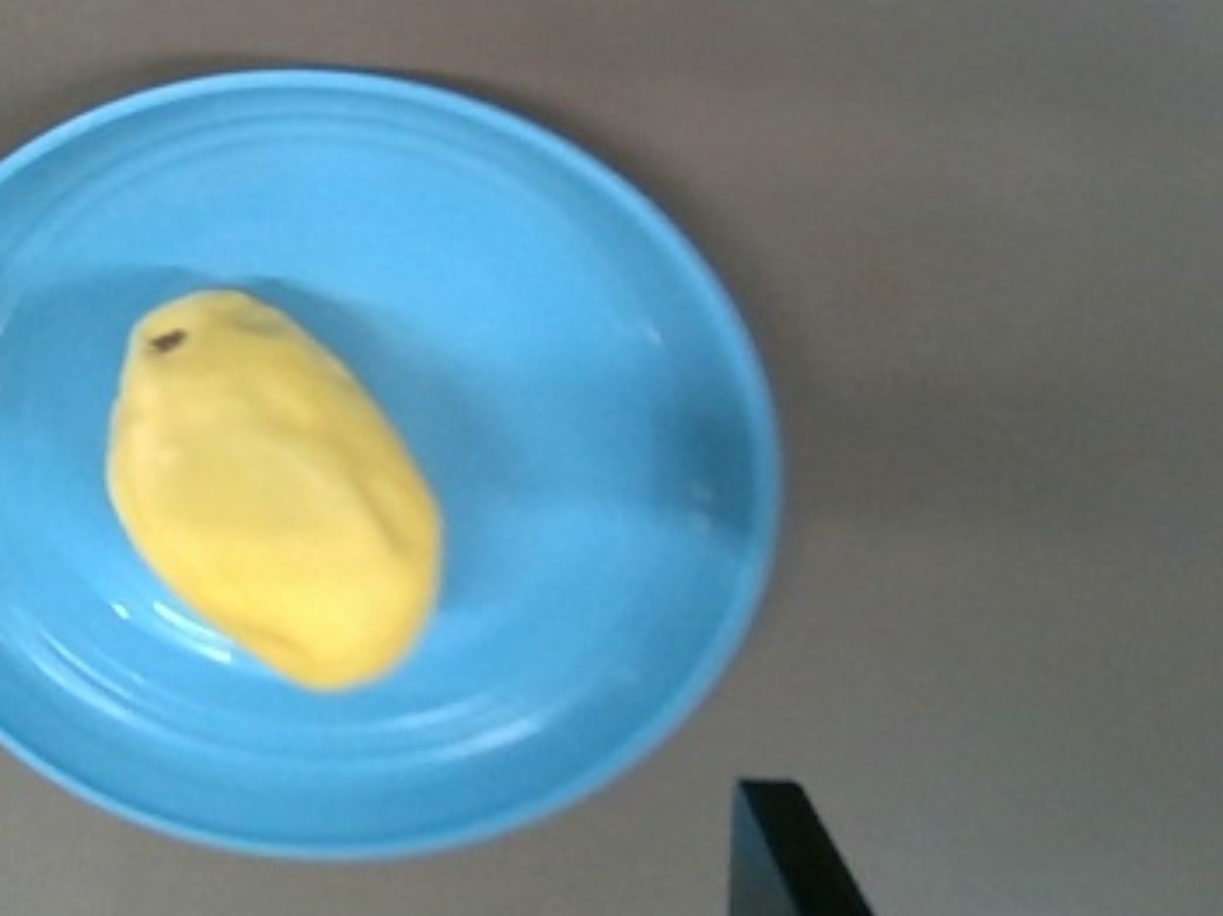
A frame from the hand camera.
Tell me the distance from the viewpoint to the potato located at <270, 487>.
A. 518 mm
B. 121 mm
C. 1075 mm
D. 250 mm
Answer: D.
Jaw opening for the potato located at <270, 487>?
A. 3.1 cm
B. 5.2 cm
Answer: B.
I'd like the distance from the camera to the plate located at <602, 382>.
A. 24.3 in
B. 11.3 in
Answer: B.
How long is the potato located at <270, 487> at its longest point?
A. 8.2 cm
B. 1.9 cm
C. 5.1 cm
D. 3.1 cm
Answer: A.
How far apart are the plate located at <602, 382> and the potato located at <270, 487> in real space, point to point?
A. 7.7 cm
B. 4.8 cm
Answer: A.
